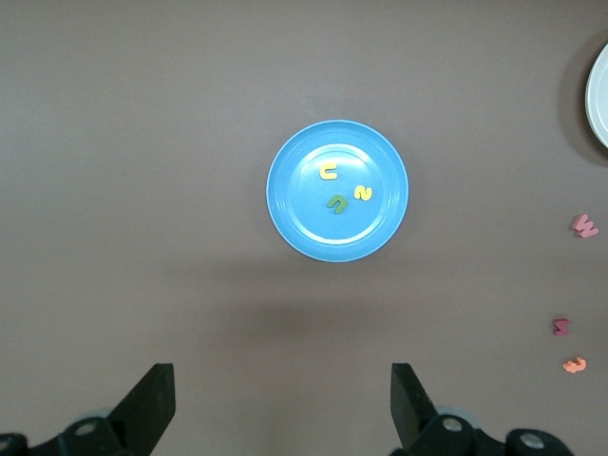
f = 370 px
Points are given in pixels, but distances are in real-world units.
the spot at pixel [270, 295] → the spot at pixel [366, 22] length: 41 cm
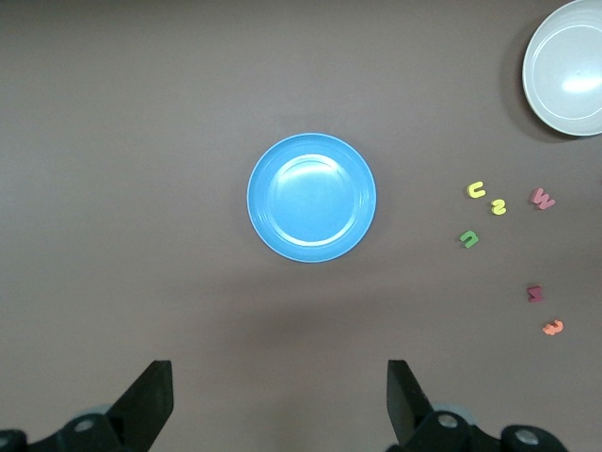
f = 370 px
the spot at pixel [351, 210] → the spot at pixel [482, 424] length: 44 cm
